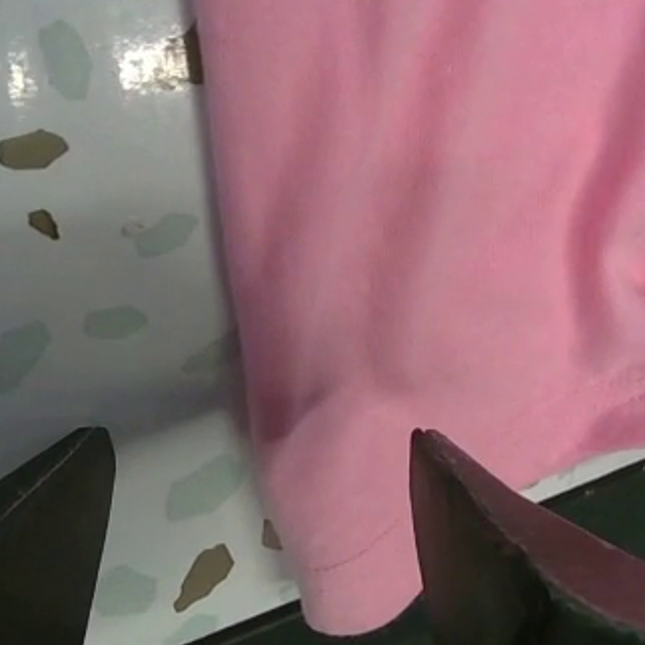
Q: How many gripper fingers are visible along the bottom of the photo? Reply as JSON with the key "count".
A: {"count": 2}
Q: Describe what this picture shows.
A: A pink cloth item with a stitched hem lies over the edge of a white surface speckled with brown and pale green patches, with two dark gripper fingers near it.
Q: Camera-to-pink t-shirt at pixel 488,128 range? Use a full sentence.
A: From where the picture was taken, the pink t-shirt at pixel 488,128 is about 15 centimetres away.
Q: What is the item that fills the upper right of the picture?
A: A piece of pink fabric, likely a garment
